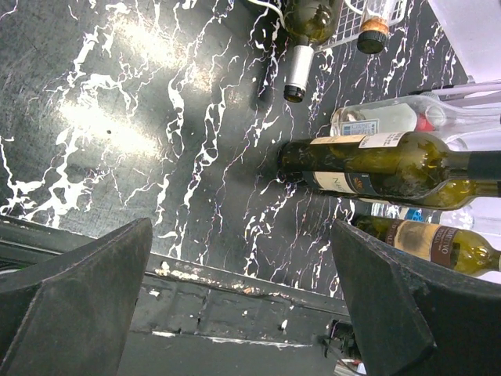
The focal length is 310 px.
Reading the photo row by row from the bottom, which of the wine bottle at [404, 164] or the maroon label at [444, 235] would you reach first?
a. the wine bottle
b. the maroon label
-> b
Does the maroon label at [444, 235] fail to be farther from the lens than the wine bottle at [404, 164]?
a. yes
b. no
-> b
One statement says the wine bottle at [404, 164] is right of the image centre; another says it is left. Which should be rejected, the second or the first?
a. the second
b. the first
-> a
